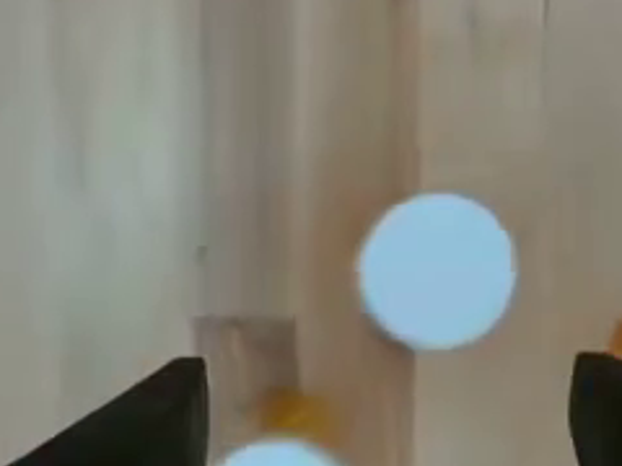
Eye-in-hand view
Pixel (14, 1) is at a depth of 29.7 centimetres.
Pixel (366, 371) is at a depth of 30.7 centimetres.
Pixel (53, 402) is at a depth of 30.8 centimetres.
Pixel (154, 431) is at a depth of 8.2 centimetres.
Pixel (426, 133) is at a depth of 30.0 centimetres.
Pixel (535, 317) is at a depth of 30.5 centimetres.
